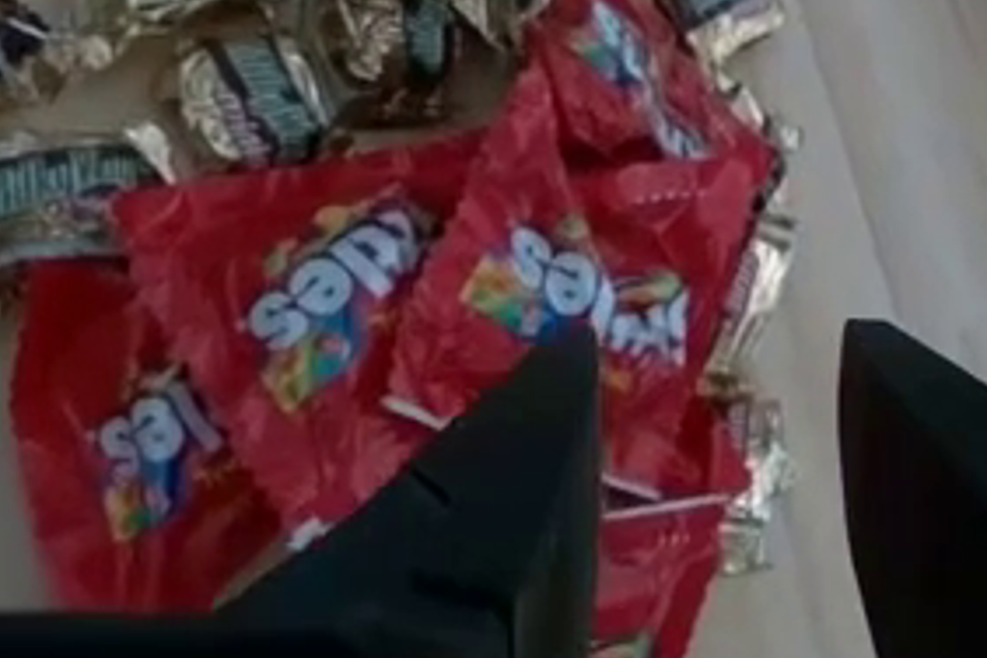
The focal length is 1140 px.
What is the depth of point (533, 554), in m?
0.065
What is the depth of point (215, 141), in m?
0.221
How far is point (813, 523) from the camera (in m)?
0.275
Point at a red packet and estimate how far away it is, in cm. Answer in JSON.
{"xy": [152, 516], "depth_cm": 18.8}
